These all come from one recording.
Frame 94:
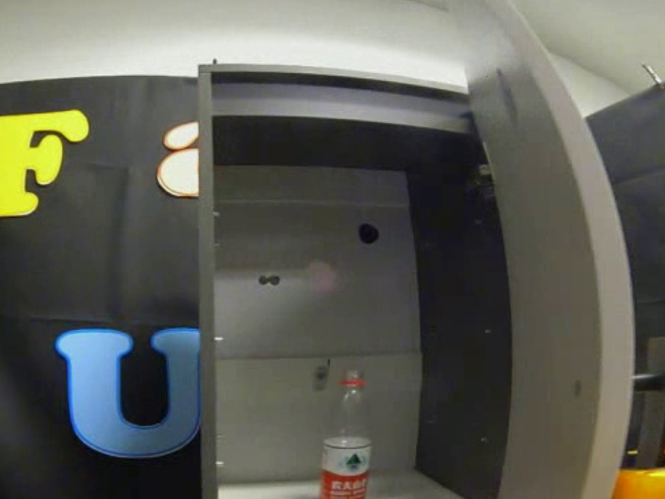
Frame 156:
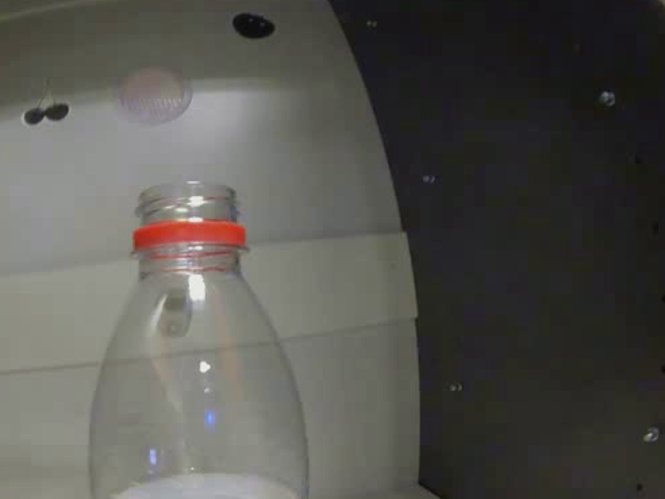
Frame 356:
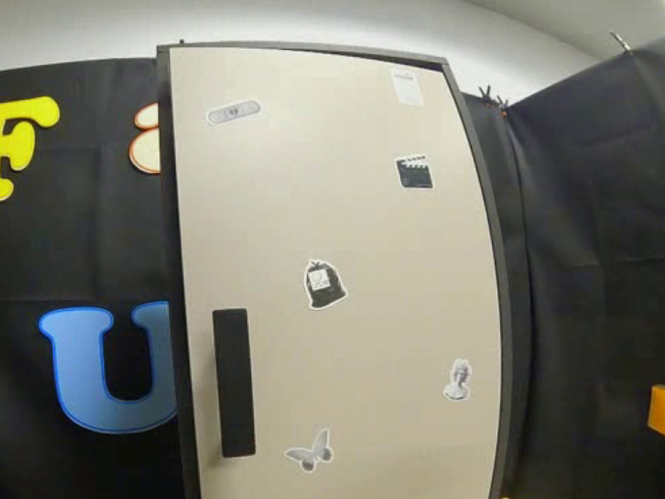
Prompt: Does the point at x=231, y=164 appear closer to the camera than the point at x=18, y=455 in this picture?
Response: yep

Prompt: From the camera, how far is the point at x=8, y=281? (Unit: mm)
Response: 707 mm

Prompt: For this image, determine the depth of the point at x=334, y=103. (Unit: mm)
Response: 486 mm

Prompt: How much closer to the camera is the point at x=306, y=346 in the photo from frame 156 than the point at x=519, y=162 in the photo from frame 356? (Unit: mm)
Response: 949 mm

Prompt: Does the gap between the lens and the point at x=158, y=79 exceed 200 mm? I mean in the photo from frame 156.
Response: yep

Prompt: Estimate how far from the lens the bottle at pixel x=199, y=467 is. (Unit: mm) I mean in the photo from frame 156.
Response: 86 mm

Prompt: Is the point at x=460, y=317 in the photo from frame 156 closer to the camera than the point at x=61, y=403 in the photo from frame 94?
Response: yep

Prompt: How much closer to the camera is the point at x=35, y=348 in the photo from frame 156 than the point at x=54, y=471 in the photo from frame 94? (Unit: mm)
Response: 407 mm

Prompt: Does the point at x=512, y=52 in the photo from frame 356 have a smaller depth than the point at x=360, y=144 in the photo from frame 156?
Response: nope

